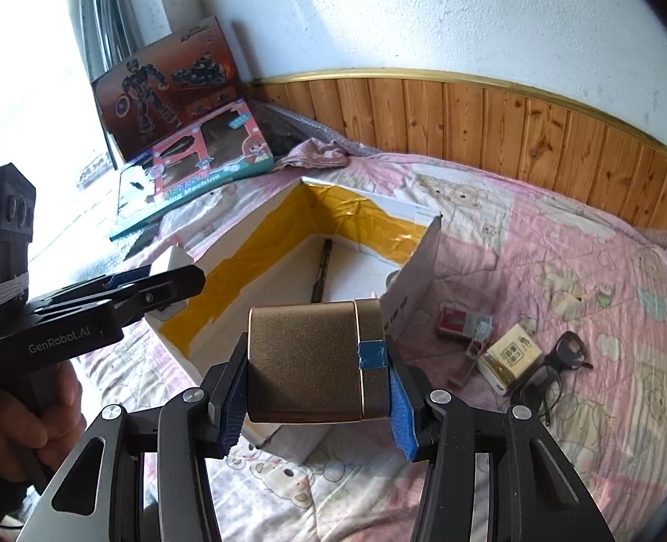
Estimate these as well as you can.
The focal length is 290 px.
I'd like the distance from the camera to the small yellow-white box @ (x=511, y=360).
0.273m from the camera.
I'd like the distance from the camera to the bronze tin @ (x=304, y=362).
0.097m from the camera.
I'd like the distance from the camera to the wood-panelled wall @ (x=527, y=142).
0.457m from the camera.
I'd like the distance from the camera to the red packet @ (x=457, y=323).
0.331m from the camera.
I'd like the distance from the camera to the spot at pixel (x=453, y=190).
0.553m from the camera.
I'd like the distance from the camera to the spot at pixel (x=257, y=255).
0.414m from the camera.
